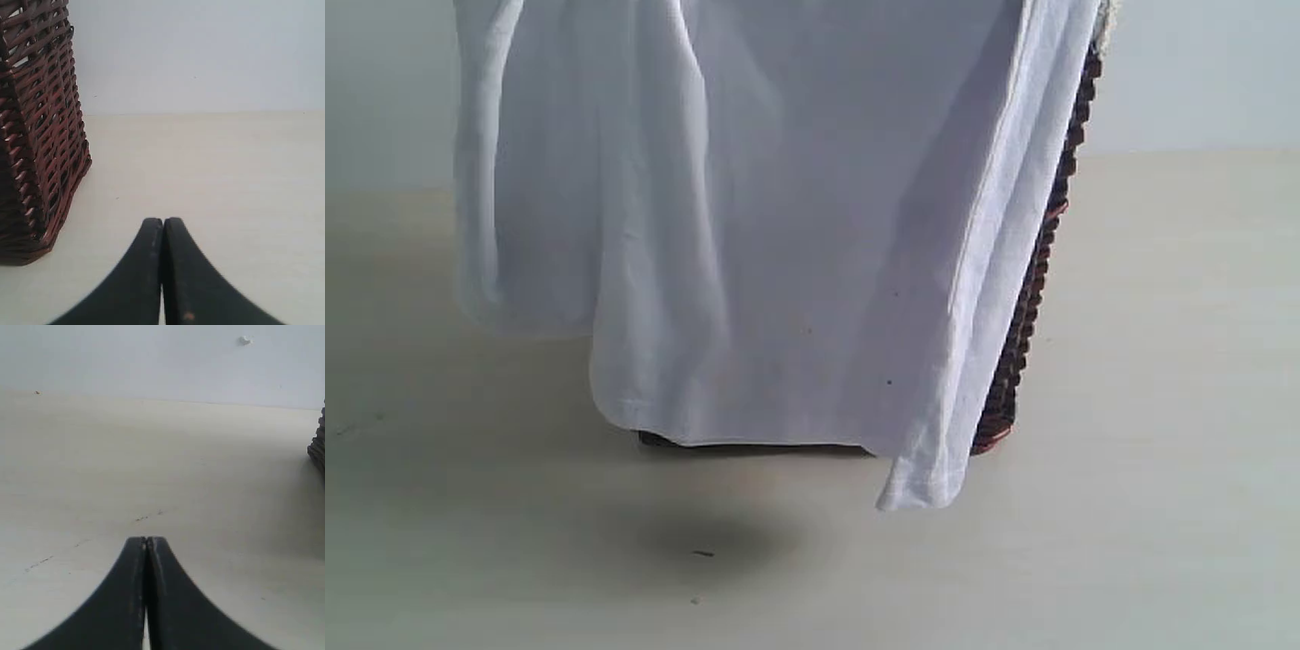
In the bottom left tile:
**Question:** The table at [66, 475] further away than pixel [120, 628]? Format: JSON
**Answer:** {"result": true}

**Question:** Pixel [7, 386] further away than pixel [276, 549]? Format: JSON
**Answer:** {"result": true}

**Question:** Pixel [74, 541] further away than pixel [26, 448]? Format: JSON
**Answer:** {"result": false}

